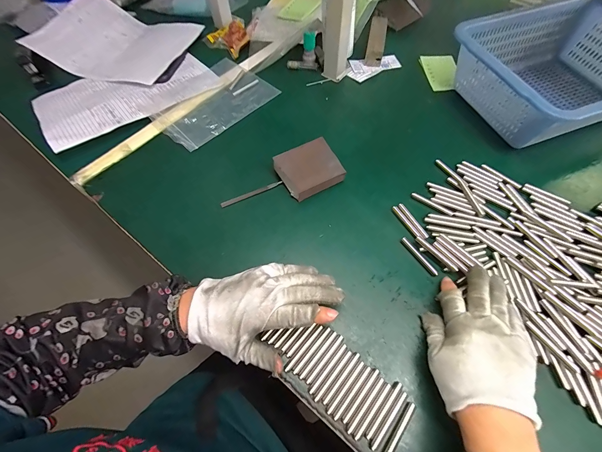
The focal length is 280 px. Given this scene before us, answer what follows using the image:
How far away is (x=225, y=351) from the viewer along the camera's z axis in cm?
27.0

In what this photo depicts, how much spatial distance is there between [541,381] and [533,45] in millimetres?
569

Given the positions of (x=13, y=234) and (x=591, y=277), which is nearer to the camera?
(x=591, y=277)

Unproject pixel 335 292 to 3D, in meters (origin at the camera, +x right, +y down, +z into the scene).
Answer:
(0.036, 0.069, 0.291)

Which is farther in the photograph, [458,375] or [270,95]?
[270,95]

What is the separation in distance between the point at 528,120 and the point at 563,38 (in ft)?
0.970

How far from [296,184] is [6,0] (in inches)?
36.33

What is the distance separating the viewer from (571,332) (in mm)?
300

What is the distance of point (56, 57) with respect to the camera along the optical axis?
0.563m

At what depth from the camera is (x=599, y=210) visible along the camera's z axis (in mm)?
377

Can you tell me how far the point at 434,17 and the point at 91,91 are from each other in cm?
75.5

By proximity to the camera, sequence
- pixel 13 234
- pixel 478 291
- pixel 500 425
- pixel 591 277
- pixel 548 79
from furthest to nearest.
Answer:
pixel 13 234 > pixel 548 79 > pixel 591 277 > pixel 478 291 > pixel 500 425

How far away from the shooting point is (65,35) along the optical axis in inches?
23.12

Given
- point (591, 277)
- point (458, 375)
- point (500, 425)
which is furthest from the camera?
point (591, 277)

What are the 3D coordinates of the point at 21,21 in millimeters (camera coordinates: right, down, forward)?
(-643, -469, 644)

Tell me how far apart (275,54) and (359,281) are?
1.516ft

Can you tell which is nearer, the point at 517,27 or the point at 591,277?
the point at 591,277

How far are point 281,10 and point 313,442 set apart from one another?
87.3cm

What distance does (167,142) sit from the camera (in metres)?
0.464

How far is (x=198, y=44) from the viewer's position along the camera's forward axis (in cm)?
59.4

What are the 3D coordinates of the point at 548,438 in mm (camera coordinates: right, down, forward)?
(236, 202, 267)

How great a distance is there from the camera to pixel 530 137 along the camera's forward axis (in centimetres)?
40.4

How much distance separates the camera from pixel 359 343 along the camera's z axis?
0.998 ft
